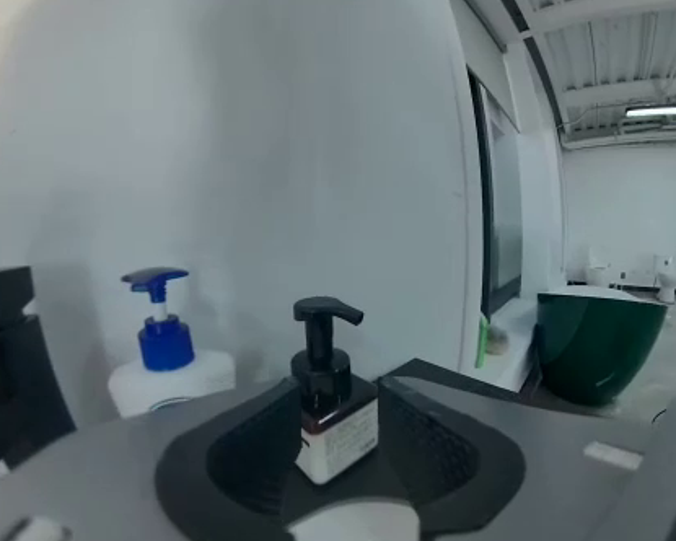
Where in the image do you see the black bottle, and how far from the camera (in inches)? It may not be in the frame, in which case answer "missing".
(336, 439), 6.5 inches
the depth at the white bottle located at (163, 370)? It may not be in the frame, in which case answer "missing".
4.6 inches.
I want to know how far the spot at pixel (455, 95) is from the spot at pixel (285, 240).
19.3 inches.
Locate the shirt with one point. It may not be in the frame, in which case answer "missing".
missing
